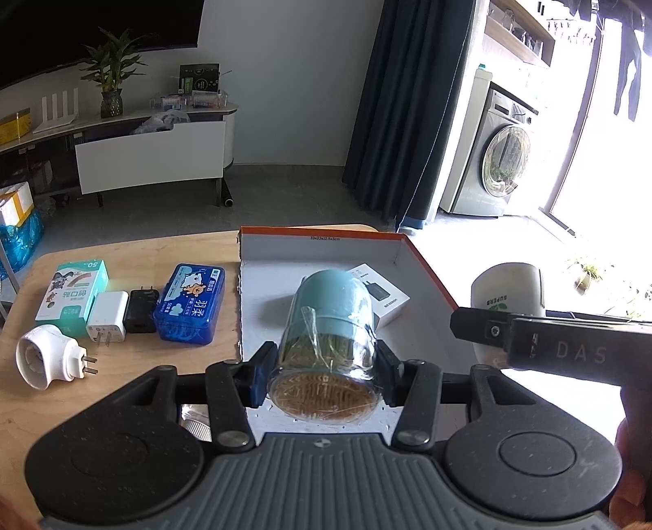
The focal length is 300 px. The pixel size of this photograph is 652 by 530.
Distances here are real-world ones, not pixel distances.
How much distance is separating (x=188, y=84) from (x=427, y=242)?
4.351 feet

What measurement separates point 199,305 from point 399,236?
0.910 ft

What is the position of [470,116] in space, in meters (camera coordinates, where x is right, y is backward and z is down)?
(0.774, -1.312, -0.852)

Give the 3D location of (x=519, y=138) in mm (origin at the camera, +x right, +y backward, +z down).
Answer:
(1210, -1447, -861)

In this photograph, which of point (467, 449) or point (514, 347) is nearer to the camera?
point (467, 449)

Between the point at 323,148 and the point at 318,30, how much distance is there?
26.78 inches

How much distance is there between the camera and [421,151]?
110.1 centimetres

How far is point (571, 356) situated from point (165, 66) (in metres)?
1.57

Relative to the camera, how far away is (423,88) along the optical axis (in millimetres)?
1009

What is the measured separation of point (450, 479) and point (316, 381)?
6.9 cm

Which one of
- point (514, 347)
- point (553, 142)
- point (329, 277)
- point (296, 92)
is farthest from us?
point (553, 142)

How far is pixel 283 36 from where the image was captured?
110.7 centimetres

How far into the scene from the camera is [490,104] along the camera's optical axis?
1.23m

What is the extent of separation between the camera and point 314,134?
5.038ft

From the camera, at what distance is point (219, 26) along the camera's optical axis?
0.97 meters

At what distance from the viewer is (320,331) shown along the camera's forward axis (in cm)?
11.8

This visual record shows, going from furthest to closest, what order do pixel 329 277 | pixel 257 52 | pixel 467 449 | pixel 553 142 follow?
pixel 553 142, pixel 257 52, pixel 329 277, pixel 467 449

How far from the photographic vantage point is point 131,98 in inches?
40.19

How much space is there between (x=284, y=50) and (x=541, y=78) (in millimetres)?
2093

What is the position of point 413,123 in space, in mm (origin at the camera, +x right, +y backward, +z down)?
(368, -1103, -633)

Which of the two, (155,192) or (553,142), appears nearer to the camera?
(155,192)

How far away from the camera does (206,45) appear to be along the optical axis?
1015 millimetres

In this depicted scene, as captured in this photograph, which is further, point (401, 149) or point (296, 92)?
point (296, 92)
